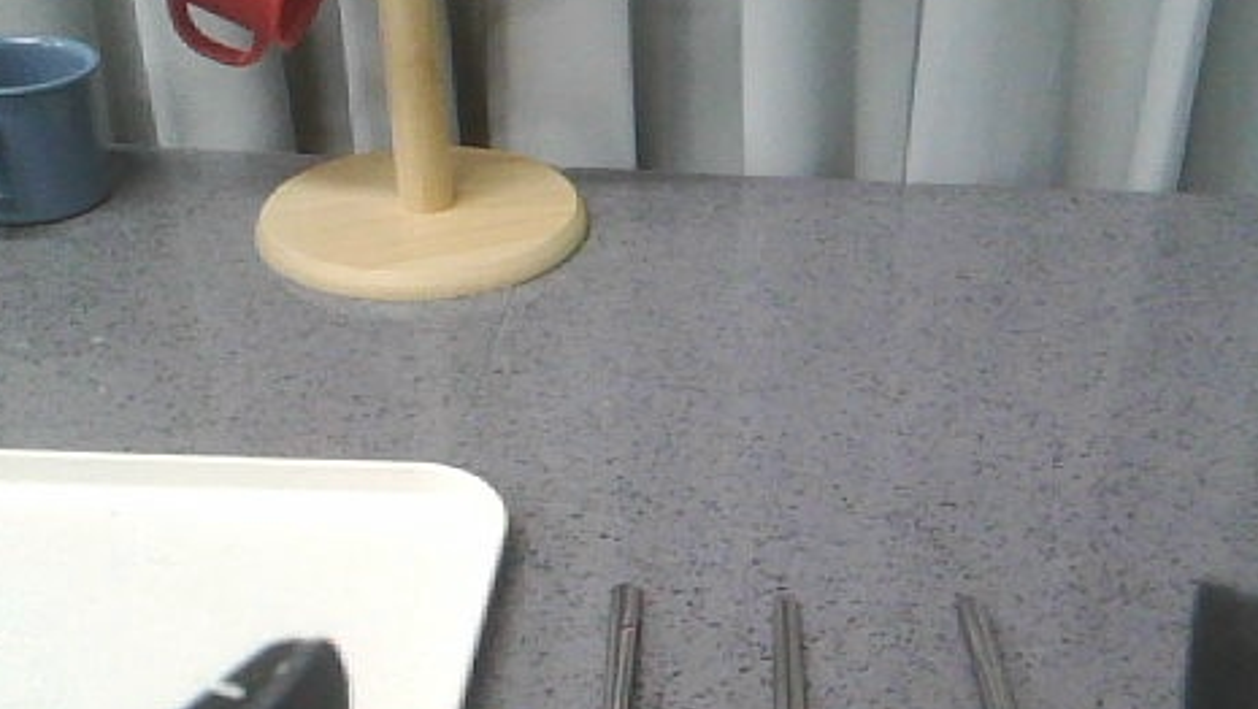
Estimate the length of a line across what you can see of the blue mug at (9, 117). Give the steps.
True size ≈ 9.0 cm
Edges: (2, 35), (20, 224)
Size in pixels = √((20 - 2)² + (224 - 35)²) = 190 px
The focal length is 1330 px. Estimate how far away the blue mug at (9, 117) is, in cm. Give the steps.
Depth = focal length × true size / size in pixels = 1330 × 9.0 / 190 = 63.0 cm
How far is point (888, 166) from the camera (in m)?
0.718
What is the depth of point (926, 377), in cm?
53.2
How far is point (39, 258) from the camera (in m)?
0.582
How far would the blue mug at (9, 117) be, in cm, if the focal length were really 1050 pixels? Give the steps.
Depth = focal length × true size / size in pixels = 1050 × 9.0 / 190 = 49.7 cm
